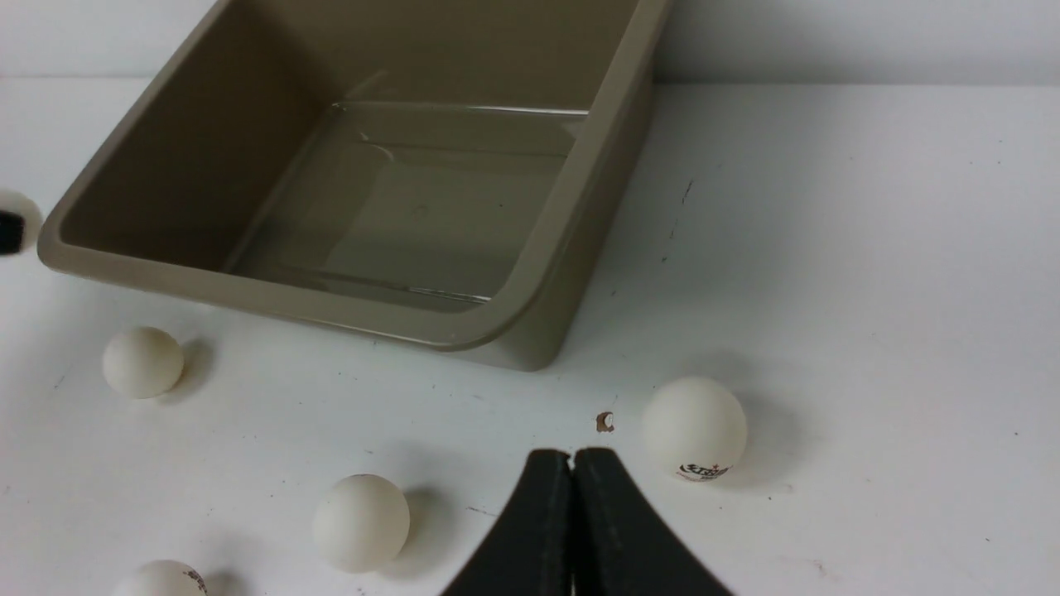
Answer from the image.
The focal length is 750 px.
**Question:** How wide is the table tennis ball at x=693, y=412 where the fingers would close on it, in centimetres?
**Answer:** 3.9

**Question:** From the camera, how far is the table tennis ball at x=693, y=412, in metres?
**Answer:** 0.277

